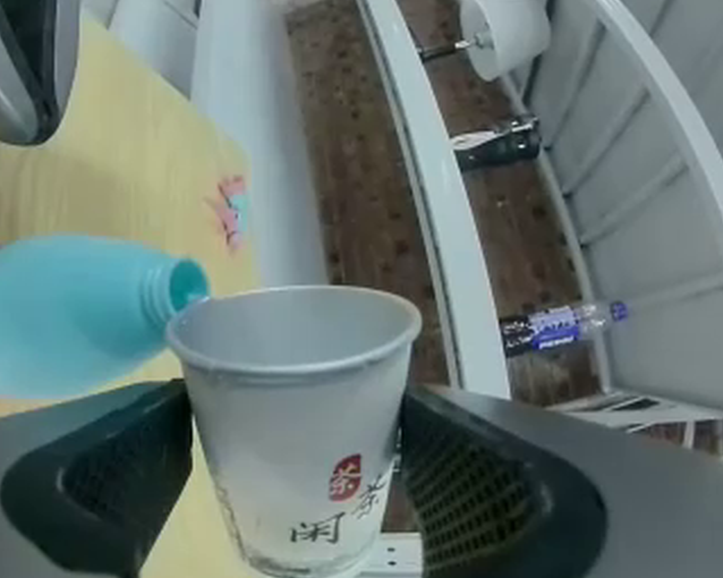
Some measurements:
| camera depth of the point at [105, 227] (cm) | 21.1 |
| range the point at [560, 327] to the point at [384, 363] (cm) | 53.3 |
| the point at [375, 112] camera distance (cm) | 121.5 |
| nearest pick (the point at [560, 327], the point at [356, 245]) | point at [560, 327] |
